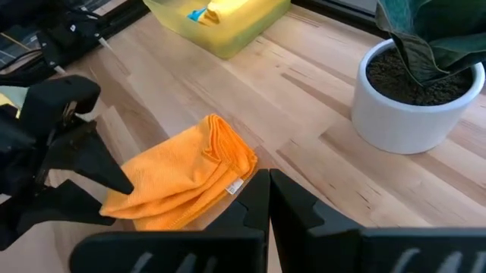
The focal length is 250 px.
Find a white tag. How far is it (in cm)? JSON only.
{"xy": [231, 189], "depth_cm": 27.9}
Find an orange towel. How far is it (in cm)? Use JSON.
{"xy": [181, 174], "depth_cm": 27.1}
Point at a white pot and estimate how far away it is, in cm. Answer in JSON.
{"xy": [404, 128], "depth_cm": 22.1}
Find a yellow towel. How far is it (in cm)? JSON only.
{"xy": [208, 19], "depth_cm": 42.1}
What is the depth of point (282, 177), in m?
0.095
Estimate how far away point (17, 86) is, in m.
0.466
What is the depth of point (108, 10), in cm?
62.2
